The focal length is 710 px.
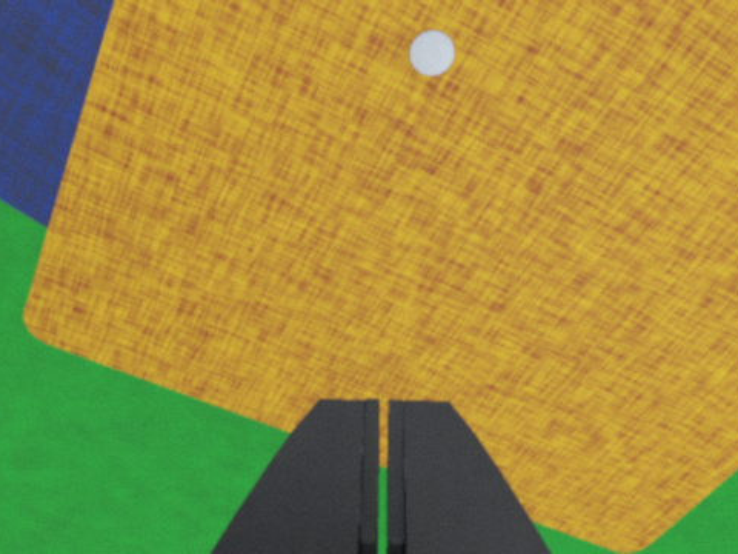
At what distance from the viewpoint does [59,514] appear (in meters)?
1.62

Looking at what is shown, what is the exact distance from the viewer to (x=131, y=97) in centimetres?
33.5

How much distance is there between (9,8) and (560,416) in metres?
0.37

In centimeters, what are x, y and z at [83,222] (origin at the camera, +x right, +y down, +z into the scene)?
(-14.9, -2.9, 37.3)

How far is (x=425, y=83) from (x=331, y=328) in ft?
0.49

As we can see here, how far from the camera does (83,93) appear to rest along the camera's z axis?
1.101 feet

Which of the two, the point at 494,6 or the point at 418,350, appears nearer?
the point at 494,6

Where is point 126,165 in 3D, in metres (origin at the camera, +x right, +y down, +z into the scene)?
(-0.120, -0.055, 0.354)

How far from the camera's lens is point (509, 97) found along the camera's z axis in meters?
0.33

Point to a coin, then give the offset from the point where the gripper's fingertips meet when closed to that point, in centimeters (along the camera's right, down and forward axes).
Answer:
[431,53], offset (2.6, -12.2, 22.0)

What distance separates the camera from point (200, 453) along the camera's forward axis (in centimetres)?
150.2

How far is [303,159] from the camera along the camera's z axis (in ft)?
1.15

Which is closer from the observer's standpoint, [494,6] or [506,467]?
[494,6]

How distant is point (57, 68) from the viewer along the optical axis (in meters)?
0.33

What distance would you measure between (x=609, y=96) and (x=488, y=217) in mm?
81

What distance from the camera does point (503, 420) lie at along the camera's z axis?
17.54 inches

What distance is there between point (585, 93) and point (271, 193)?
0.519ft

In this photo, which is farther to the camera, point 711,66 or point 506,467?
point 506,467
